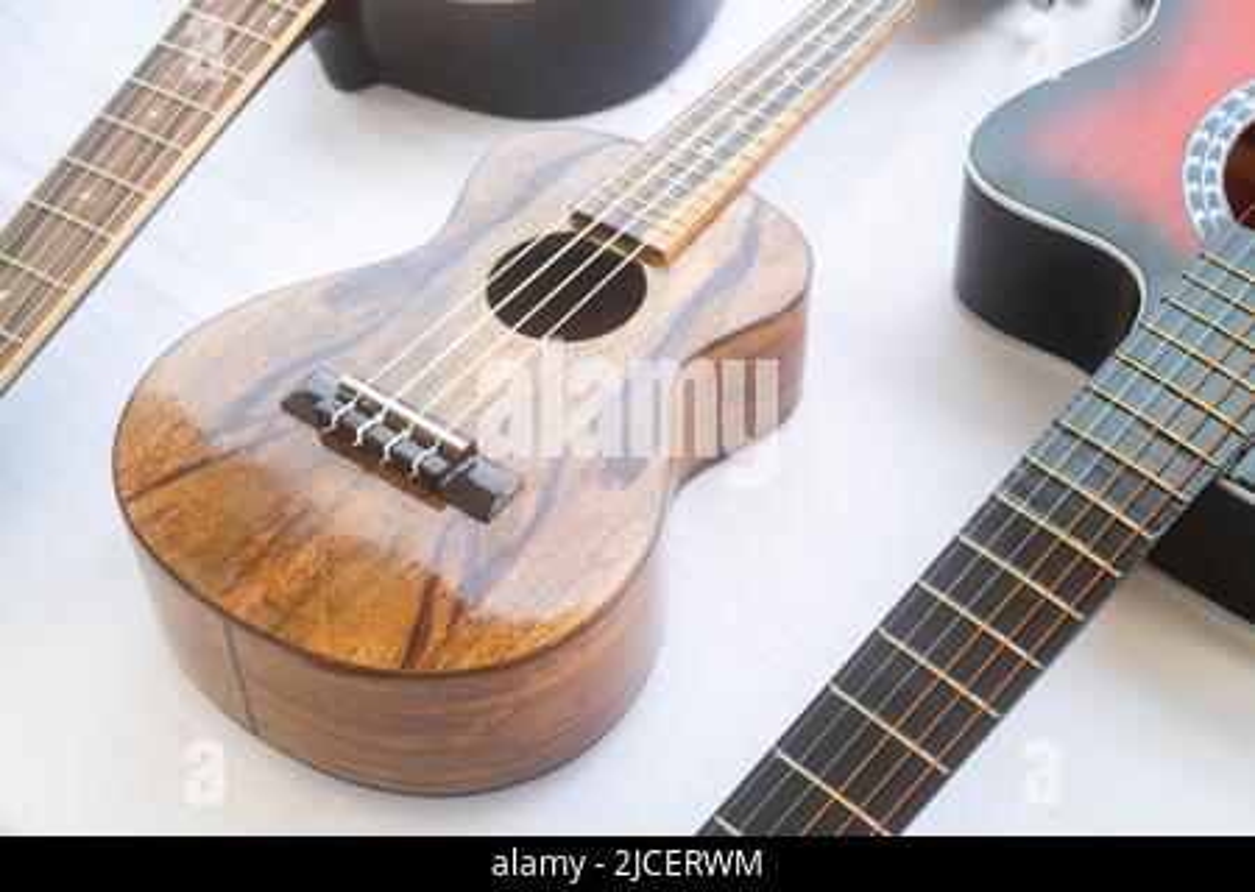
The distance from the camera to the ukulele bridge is ninety-one centimetres.
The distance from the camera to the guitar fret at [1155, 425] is ninety-three centimetres.
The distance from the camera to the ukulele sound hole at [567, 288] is one hundred centimetres.
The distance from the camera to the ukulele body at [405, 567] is eighty-nine centimetres.
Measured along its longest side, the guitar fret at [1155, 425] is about six centimetres.
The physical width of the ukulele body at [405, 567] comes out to nineteen centimetres.
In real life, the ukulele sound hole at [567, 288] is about six centimetres long.
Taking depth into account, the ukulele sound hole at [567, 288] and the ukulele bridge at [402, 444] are twelve centimetres apart.
